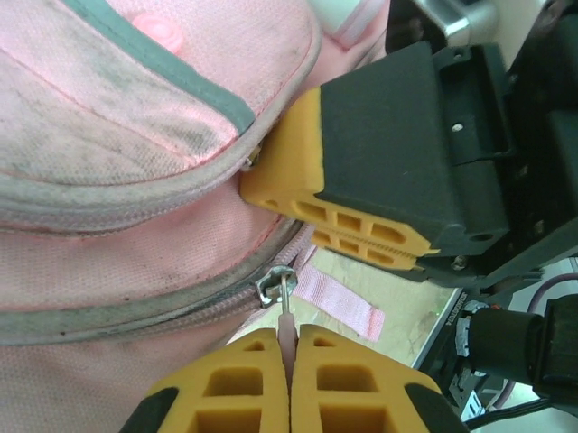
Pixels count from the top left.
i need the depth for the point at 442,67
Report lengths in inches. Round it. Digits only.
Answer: 4
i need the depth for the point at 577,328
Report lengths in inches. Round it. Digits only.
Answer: 10
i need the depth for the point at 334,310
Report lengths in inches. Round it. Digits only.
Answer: 10
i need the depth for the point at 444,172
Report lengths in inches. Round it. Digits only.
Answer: 3
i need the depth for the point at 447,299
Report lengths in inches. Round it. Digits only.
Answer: 14
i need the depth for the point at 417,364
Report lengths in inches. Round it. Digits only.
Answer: 12
